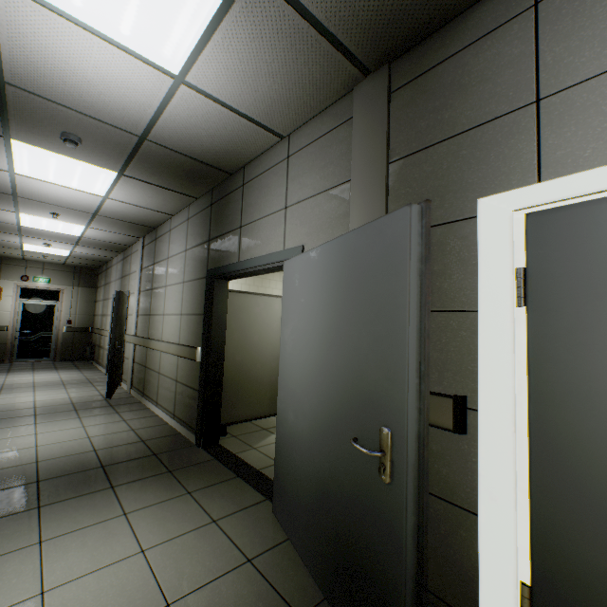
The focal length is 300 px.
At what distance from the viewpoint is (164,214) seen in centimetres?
510

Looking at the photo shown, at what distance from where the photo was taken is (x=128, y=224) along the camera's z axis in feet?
18.7

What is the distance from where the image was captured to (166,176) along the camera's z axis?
12.3 ft

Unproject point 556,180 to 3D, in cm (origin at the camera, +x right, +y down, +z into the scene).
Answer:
(110, -53, 132)

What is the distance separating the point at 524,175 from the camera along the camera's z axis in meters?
1.43

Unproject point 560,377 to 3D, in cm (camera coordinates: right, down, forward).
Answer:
(107, 31, 126)

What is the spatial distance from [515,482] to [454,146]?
1.70 m

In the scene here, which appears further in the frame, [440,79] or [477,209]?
[440,79]

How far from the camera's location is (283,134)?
2.83 m

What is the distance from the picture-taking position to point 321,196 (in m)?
2.46

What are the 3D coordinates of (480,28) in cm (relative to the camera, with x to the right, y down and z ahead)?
(95, -148, 163)

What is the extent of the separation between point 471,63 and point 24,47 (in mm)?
2840

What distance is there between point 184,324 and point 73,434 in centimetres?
192

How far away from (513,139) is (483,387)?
1206 millimetres

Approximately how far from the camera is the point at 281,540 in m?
2.14

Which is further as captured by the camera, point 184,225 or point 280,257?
point 184,225

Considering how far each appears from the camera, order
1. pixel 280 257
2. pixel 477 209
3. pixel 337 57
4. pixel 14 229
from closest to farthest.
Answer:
pixel 477 209 → pixel 337 57 → pixel 280 257 → pixel 14 229

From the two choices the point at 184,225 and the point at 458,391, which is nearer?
the point at 458,391

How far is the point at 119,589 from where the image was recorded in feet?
5.58

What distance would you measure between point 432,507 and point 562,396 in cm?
87

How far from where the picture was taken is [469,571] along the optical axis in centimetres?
146

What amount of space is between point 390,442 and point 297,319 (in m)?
1.15

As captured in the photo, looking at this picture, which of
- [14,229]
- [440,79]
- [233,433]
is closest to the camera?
[440,79]
